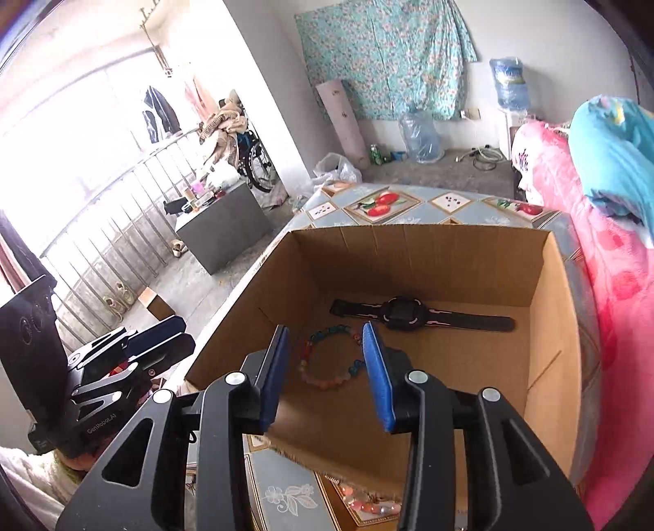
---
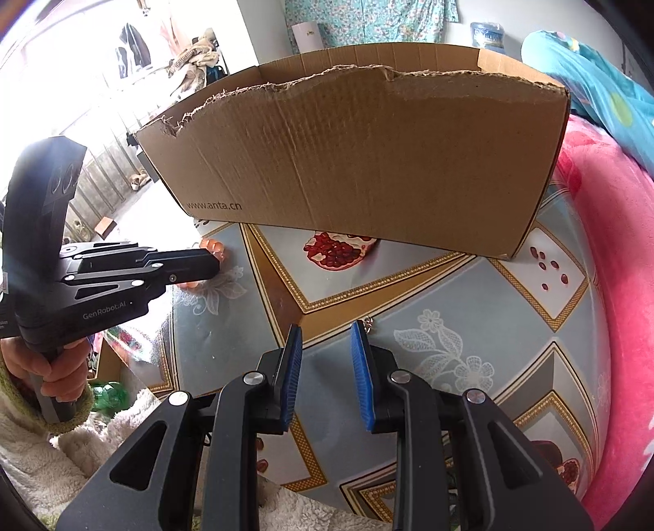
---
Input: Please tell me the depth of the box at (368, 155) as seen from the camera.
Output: 11.5 centimeters
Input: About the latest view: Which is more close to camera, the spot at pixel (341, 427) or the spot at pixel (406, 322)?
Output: the spot at pixel (341, 427)
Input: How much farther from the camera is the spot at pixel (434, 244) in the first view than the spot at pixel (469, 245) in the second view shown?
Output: 10.8 centimeters
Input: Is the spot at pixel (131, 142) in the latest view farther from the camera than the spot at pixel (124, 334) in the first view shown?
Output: yes
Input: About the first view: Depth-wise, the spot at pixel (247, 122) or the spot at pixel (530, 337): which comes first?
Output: the spot at pixel (530, 337)
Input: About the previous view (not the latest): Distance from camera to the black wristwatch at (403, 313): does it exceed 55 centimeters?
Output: no
